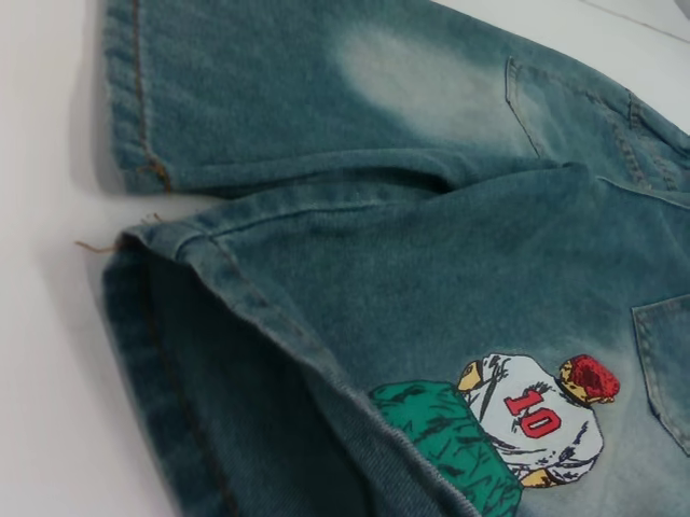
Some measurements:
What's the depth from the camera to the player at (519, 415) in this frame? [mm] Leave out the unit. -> 258
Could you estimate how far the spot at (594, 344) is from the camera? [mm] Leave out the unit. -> 312
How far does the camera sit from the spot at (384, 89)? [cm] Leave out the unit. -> 34.6
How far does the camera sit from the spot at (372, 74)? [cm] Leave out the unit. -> 34.8
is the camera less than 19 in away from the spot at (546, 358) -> yes
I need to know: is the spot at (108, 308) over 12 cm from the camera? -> yes
